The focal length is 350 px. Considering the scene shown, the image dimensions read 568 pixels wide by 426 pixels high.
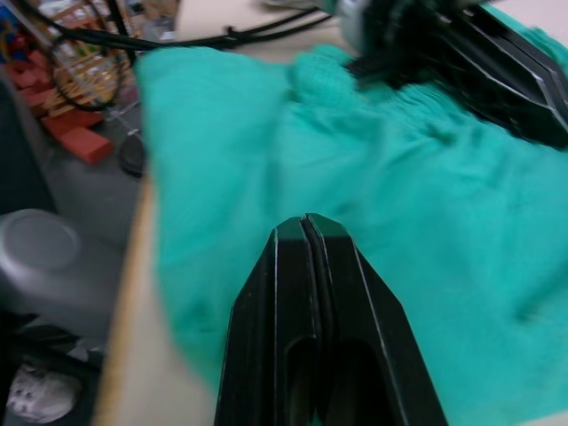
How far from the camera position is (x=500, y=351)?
0.09 meters

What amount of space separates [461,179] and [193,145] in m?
0.10

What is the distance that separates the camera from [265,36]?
10.22 inches

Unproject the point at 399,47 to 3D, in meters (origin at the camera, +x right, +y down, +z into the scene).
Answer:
(0.053, -0.074, 0.157)

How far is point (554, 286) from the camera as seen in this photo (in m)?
0.10

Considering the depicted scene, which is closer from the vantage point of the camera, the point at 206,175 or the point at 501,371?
the point at 501,371

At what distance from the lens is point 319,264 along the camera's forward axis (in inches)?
2.69

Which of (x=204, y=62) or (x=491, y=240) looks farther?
(x=204, y=62)

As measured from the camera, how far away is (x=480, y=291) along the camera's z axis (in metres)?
0.09

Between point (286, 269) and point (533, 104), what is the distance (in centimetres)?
12.5

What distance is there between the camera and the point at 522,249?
0.344ft

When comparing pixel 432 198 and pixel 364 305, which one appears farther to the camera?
pixel 432 198

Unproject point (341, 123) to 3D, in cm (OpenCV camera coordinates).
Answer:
(2.3, -3.5, 14.0)

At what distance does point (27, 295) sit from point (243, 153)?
28.4 centimetres

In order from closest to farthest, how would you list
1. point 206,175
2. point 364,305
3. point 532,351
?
1. point 364,305
2. point 532,351
3. point 206,175

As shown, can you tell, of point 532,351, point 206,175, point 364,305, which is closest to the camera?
point 364,305

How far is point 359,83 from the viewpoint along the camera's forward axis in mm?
156

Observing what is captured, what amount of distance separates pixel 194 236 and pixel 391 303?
0.230 feet

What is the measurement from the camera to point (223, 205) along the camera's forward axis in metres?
0.12

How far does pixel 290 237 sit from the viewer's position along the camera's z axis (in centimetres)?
7.8

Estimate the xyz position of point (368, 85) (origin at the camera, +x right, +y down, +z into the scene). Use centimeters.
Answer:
(3.9, -5.7, 15.8)

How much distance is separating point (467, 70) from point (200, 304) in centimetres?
13.9

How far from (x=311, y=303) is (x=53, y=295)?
331mm
